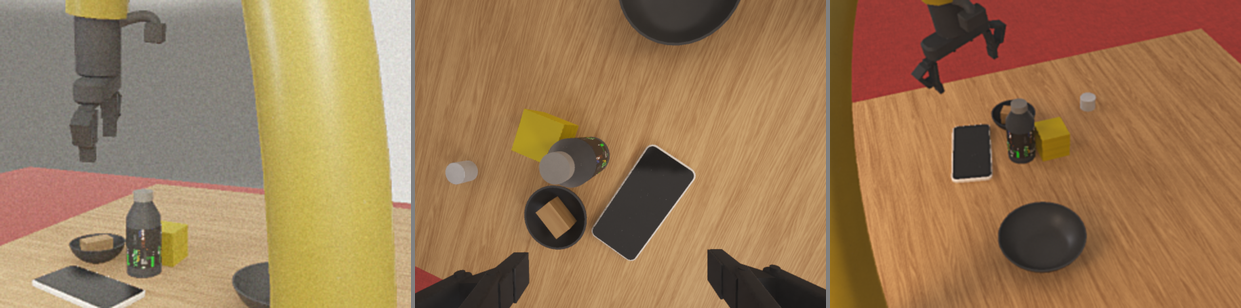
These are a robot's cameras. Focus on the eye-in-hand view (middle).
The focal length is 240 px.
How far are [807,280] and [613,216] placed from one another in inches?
10.62

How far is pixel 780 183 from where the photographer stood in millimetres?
310

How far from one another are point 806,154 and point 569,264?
0.361 meters

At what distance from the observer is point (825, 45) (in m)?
0.289

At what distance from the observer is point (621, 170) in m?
0.341

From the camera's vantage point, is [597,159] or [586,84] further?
[586,84]

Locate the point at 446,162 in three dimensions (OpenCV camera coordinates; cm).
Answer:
(-27.7, 1.3, 38.3)

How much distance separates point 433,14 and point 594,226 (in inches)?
15.78

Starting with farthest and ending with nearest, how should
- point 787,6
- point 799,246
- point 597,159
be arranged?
point 799,246 > point 787,6 > point 597,159

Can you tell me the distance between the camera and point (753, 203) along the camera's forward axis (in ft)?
1.043

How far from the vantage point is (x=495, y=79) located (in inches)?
14.08

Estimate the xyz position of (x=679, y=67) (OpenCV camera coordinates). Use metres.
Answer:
(0.078, -0.114, 0.317)

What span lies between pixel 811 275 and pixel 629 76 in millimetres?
357

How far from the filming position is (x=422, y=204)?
397 millimetres

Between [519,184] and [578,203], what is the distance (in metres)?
0.098

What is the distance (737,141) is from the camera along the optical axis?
0.314 meters

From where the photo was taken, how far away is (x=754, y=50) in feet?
0.988

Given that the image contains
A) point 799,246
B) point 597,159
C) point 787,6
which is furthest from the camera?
point 799,246

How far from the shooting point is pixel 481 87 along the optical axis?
362 mm

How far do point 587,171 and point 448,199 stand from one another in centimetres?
28.7

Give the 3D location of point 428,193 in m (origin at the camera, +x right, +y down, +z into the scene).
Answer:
(-0.315, 0.065, 0.394)

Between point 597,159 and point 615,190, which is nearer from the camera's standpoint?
point 597,159

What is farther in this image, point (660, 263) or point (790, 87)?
point (660, 263)
